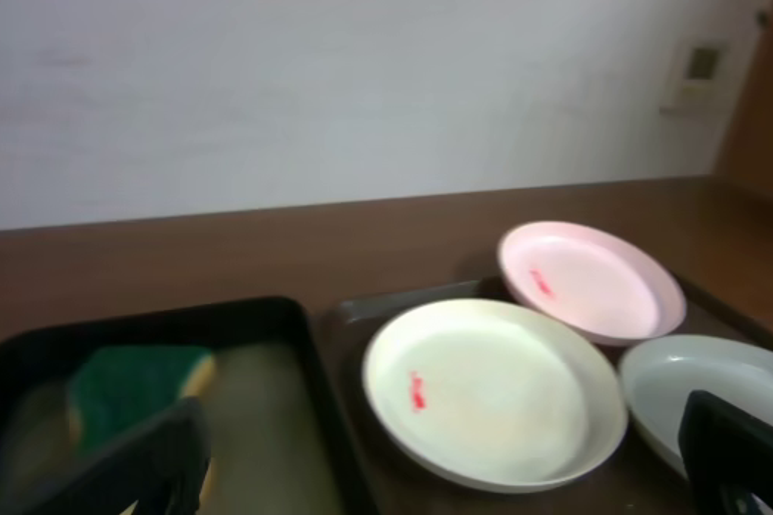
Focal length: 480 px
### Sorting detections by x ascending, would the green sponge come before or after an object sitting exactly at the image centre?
Before

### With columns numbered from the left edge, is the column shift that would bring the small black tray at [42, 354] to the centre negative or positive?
Positive

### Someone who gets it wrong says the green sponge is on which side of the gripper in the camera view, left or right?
Right

